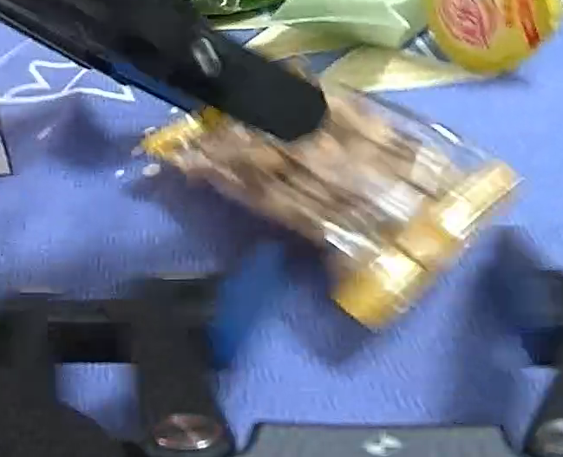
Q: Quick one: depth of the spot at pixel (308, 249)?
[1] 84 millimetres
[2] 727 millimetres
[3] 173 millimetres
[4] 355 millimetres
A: 3
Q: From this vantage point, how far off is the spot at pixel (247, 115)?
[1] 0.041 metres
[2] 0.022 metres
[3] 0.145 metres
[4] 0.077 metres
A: 3
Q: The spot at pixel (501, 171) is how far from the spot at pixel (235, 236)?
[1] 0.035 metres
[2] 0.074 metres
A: 2
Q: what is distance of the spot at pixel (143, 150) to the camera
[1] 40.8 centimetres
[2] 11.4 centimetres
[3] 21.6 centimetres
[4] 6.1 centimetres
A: 3
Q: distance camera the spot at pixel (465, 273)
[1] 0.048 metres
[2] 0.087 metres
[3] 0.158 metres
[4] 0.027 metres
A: 3
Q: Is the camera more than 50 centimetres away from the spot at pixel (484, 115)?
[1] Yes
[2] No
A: 2
